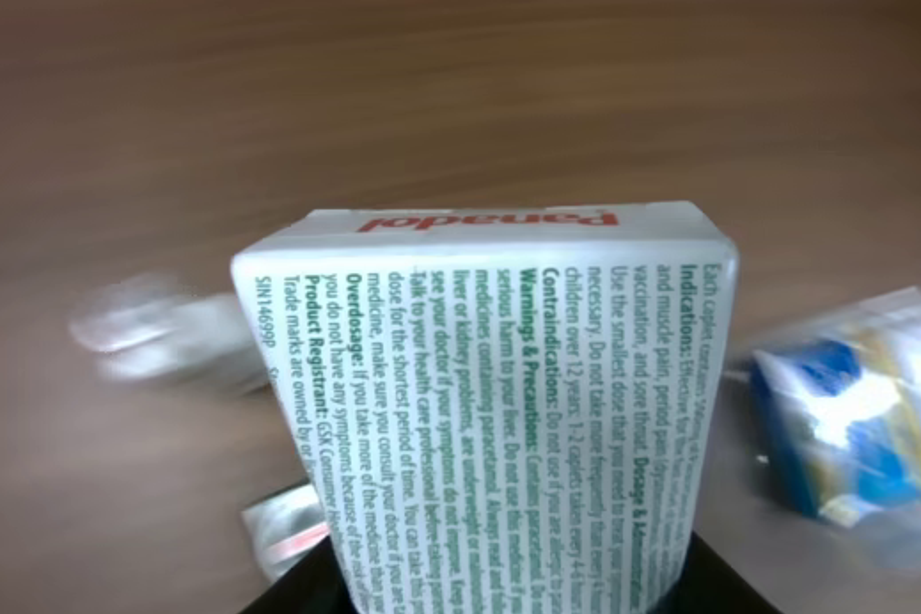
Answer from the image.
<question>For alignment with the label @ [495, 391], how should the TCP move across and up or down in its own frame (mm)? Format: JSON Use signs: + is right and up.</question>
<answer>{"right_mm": -2, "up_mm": 38}</answer>
